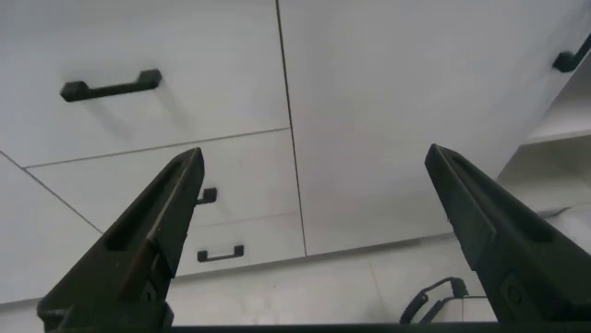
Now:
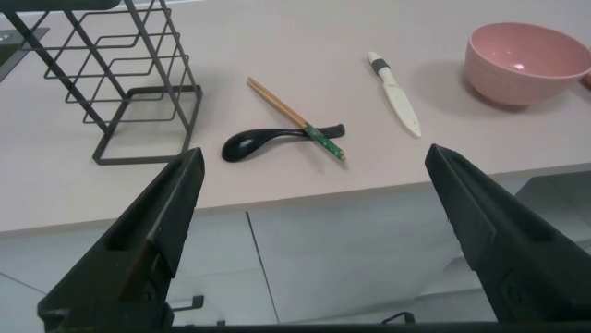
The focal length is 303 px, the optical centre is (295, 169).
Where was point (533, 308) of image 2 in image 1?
on the gripper
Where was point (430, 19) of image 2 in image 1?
out of view
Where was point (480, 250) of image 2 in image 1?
on the gripper
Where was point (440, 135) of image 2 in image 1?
out of view
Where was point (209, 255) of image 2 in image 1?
[223, 83]
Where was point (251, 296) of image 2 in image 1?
[275, 196]
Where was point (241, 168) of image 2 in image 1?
out of view
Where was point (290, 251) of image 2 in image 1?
[330, 83]
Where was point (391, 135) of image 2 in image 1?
out of view
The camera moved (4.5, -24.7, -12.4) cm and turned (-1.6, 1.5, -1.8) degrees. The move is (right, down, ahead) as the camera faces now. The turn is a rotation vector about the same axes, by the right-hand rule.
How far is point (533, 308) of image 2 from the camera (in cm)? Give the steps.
In image 1: it moves with the camera, so can't triangulate
Depth ≈ 7.0 cm
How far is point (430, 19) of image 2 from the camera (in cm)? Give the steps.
In image 1: out of view, so can't triangulate
Depth ≈ 67.4 cm
